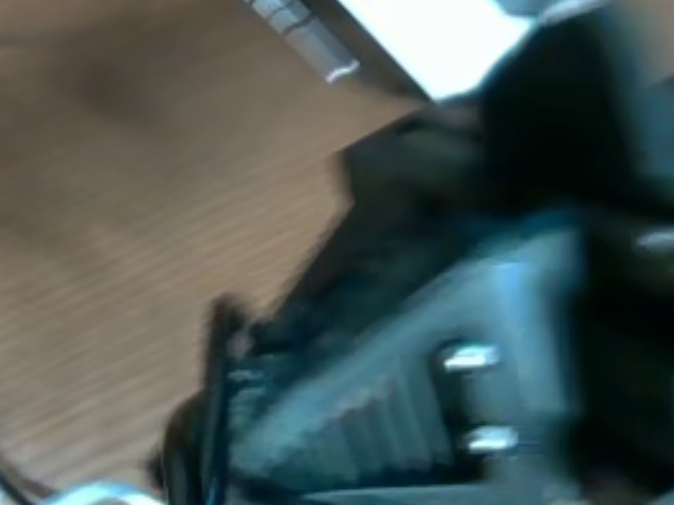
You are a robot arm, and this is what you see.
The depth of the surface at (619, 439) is 6.4 in.
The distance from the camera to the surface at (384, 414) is 6.3 in.
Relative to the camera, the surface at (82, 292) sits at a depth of 12.1 in.
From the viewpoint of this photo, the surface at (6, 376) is 11.2 in away.
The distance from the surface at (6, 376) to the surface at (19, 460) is 1.2 in.
